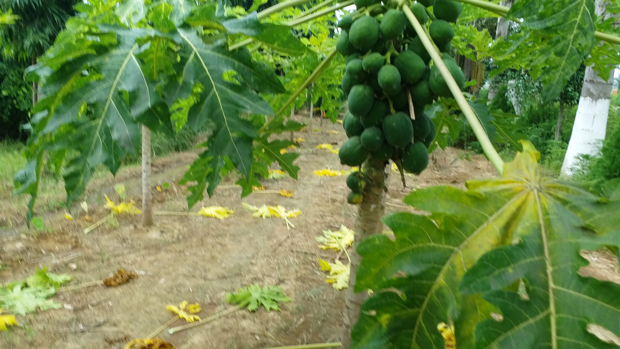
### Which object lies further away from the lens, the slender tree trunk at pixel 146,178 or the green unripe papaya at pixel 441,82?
The slender tree trunk.

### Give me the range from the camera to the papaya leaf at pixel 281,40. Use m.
1.57 m.

